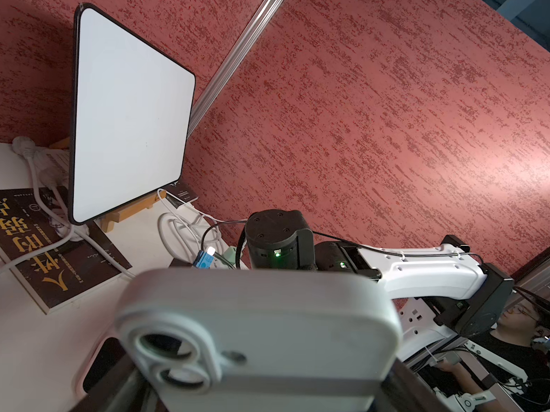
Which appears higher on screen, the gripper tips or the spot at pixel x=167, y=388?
the gripper tips
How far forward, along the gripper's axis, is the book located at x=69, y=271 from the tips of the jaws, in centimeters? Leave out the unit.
21.6
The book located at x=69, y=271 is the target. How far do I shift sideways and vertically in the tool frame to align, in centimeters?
left: 28.8, then down: 16.2
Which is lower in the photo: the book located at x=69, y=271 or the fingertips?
the fingertips
